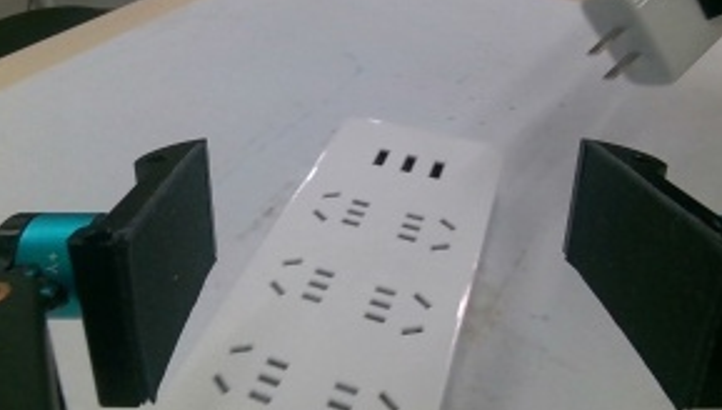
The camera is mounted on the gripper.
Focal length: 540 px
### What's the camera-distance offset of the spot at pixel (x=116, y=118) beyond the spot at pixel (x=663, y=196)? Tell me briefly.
0.264 metres.

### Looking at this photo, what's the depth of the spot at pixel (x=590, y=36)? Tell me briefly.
0.427 metres.

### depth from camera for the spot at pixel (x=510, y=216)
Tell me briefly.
About 0.282 metres from the camera.

